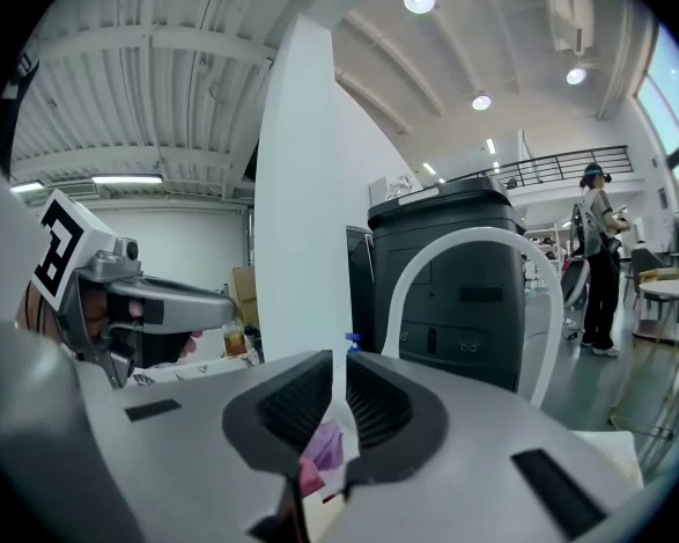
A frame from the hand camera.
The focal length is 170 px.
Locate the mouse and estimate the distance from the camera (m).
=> This image doesn't seem to have a mouse in it.
